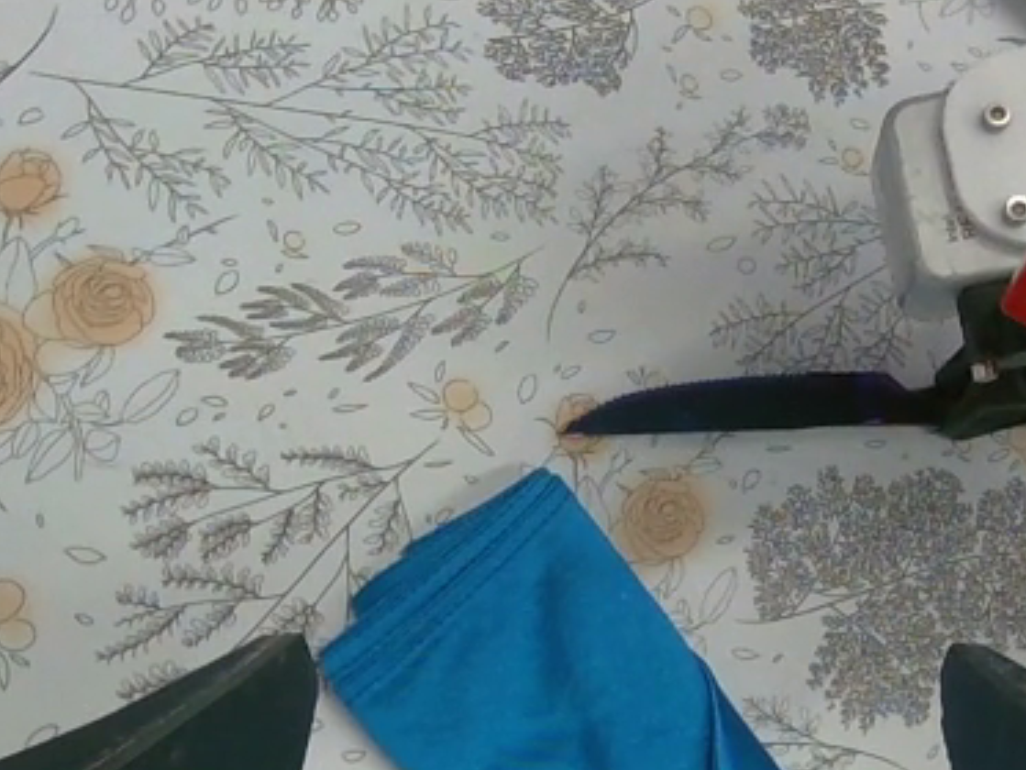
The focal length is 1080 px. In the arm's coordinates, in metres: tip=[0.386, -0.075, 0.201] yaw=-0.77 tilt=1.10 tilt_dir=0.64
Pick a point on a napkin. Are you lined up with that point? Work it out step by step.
Napkin: pixel (510, 661)
Where the gripper would land if it went straight down: (452, 707)
Offset right in the picture ≈ 0.016 m
Offset up in the picture ≈ 0.012 m
Picture right, in the arm's axes = (cos(yaw), sin(yaw)) = (cos(-0.77), sin(-0.77)) = (0.718, -0.696)
Picture up, in the arm's axes = (-sin(yaw), cos(yaw)) = (0.696, 0.718)
Move = offset right · picture right + offset up · picture up = 0.016 · (0.718, -0.696) + 0.012 · (0.696, 0.718) = (0.020, -0.003) m
Goal = tip + move = (0.386, -0.075) + (0.020, -0.003) = (0.406, -0.078) m
Distance to move = √(0.020² + (-0.003)²) = 0.02022 m
Lined up (within 0.02 m)? 0.02022 ≥ 0.02, so no
